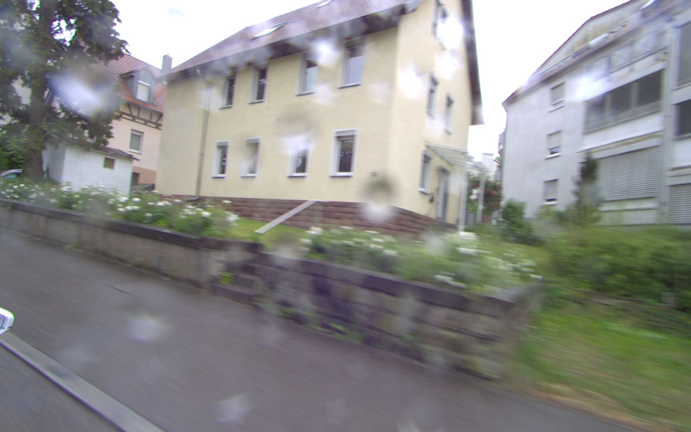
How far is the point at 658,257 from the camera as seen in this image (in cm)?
716

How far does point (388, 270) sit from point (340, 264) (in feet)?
2.18

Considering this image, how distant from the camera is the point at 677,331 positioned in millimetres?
6517

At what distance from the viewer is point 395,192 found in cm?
1125

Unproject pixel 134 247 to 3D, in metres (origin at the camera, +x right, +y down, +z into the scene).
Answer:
(-4.17, 0.41, 6.96)

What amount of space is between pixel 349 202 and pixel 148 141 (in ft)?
61.5

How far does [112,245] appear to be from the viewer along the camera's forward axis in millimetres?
7341

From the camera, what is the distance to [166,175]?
664 inches

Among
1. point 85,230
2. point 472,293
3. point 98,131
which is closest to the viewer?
point 472,293

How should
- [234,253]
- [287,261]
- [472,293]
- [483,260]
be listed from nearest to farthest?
[472,293] < [483,260] < [287,261] < [234,253]

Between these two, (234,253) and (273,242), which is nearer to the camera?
(234,253)

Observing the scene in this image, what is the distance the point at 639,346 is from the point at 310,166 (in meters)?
9.72

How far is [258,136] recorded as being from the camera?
13.9 m

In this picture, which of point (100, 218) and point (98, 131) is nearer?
point (100, 218)

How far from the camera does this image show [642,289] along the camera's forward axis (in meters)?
7.27

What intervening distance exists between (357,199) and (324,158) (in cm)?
194

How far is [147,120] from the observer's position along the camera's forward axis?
2351 cm

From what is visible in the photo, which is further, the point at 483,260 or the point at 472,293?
the point at 483,260

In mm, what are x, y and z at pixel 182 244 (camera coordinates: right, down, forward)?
(-2841, 320, 6125)

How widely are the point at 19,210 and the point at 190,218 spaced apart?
251 inches

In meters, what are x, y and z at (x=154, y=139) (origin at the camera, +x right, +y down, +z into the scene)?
(-13.04, -5.58, 23.98)

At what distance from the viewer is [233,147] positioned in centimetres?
1473

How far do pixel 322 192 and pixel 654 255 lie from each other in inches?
342
